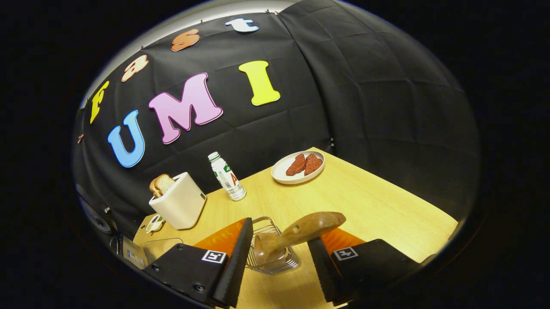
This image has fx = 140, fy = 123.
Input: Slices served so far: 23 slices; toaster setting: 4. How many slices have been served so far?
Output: 23 slices.
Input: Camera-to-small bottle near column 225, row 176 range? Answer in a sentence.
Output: Measured from the camera, the small bottle near column 225, row 176 is 42.9 cm away.
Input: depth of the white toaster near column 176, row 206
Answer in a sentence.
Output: Relative to the camera, the white toaster near column 176, row 206 sits at a depth of 34.5 cm.
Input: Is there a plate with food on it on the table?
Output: Yes, there is a plate with reddish-brown food on it.
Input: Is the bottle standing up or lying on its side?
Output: Standing upright.
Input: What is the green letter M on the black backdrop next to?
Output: The M is pink or purple, not green; it's between the U and the I.
